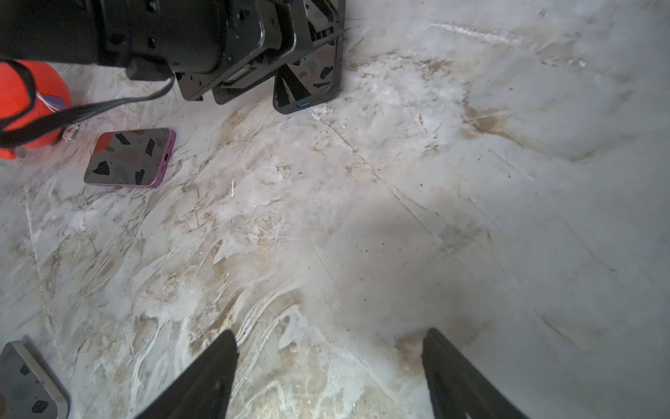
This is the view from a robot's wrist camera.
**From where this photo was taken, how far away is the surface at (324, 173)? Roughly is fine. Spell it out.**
twenty centimetres

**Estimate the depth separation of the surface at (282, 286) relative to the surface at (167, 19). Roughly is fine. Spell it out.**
seven centimetres

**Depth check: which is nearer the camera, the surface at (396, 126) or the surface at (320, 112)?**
the surface at (396, 126)

